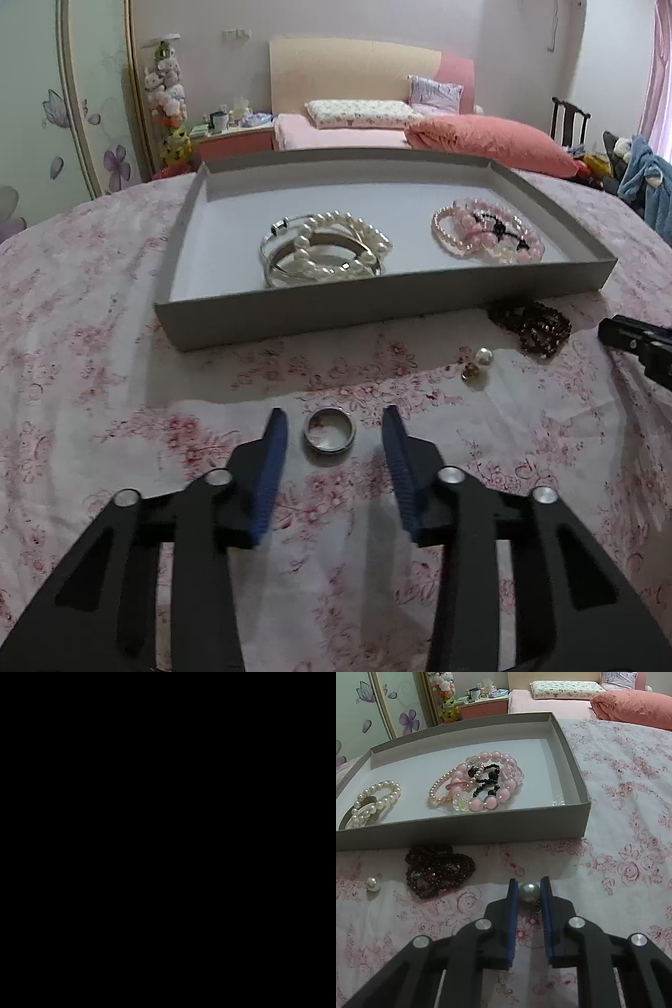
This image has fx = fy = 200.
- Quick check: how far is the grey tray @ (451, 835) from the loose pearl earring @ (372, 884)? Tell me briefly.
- Best guess: 8.1 cm.
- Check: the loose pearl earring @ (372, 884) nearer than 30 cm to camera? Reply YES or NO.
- YES
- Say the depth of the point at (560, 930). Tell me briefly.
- 7.1 cm from the camera.
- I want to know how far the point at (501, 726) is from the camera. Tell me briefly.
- Its depth is about 26.4 cm.
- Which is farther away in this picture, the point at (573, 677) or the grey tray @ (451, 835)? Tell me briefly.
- The more distant is the point at (573, 677).
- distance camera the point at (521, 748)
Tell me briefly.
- The depth is 24.3 cm.
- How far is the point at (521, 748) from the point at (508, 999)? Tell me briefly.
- I'd say 25.9 cm.
